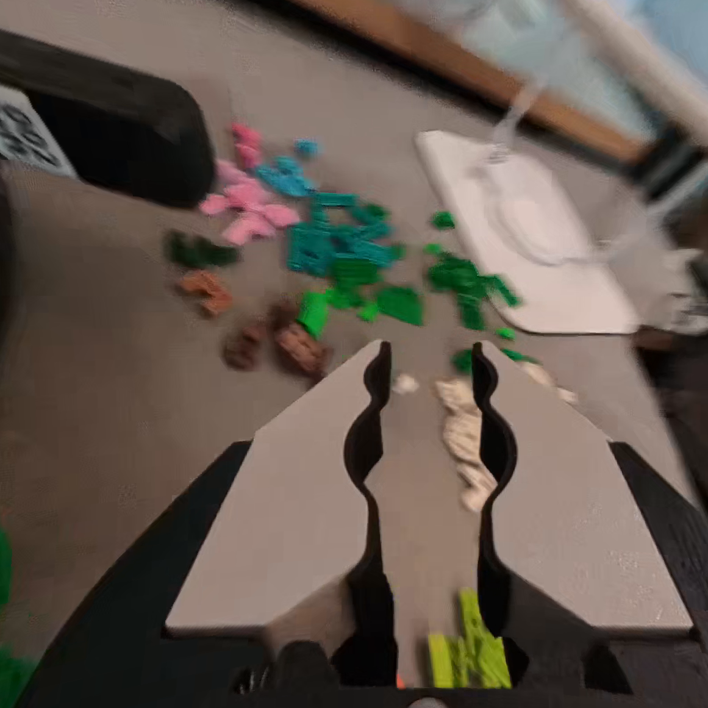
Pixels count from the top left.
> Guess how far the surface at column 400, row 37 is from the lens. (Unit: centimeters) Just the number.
48.8
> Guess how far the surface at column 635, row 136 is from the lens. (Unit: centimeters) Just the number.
59.0
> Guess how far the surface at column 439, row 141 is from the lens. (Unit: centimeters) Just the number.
46.5
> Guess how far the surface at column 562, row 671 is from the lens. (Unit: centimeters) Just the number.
5.2
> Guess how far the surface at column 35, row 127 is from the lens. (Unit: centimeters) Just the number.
20.3
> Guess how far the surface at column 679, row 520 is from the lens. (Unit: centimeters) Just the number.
6.9
